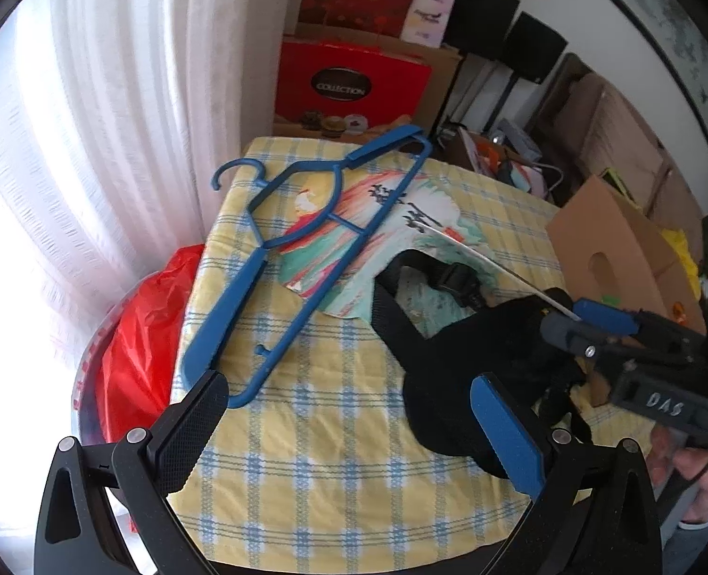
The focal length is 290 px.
1. How far are pixel (x=541, y=300) and pixel (x=403, y=193) from each other? Report lengths in centimeters.
Roughly 17.1 centimetres.
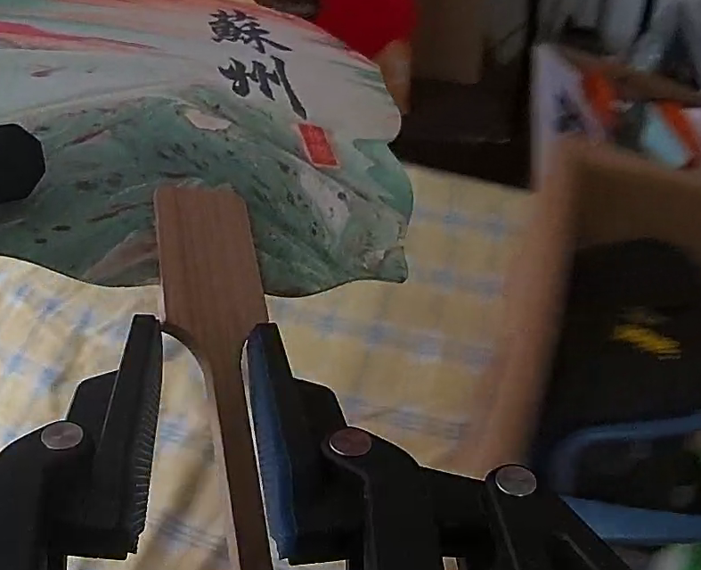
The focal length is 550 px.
2. How far are pixel (x=602, y=569) and pixel (x=509, y=38) from each other? Report lengths in centimeters.
Roughly 107.1 centimetres.
